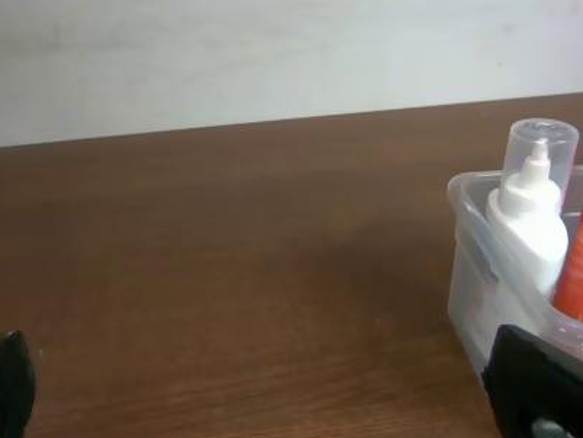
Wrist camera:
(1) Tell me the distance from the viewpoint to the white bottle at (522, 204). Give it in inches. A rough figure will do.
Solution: 10 in
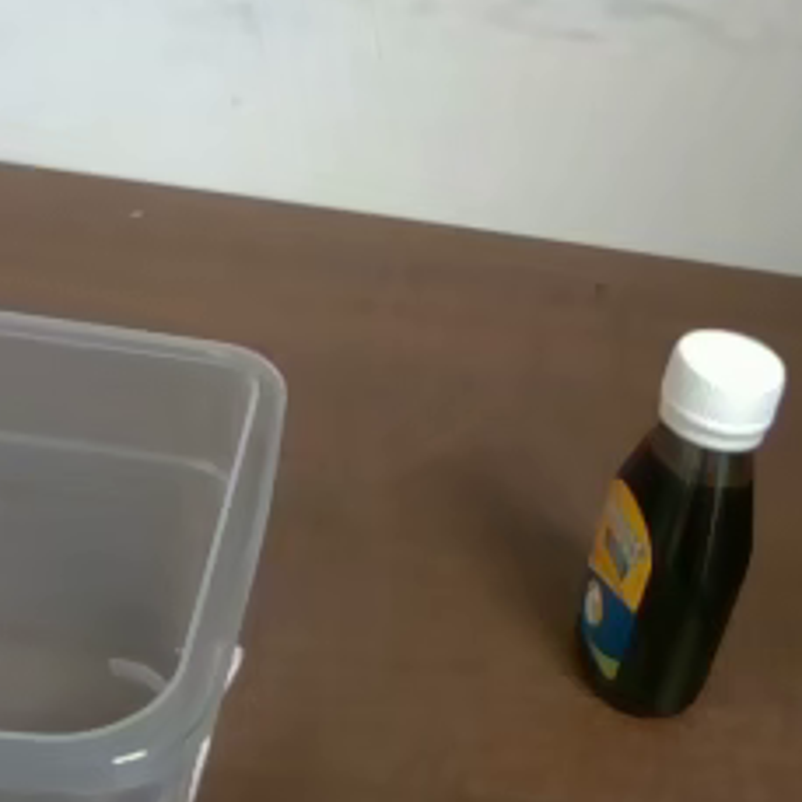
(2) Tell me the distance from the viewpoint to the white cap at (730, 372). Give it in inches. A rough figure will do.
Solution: 12 in
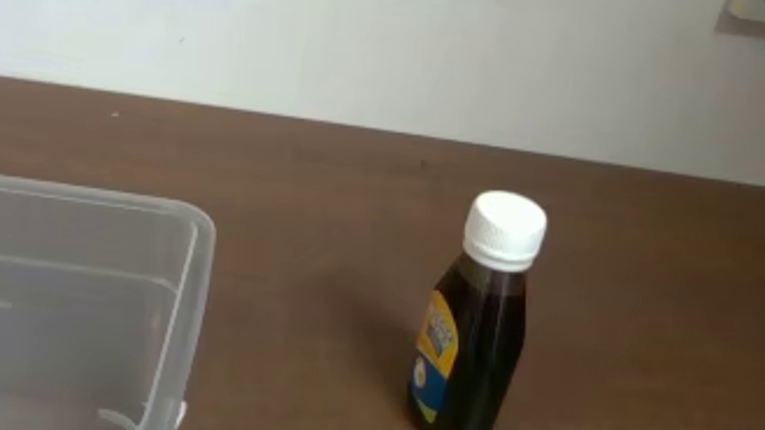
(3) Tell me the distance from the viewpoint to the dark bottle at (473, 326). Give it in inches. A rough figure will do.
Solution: 12 in
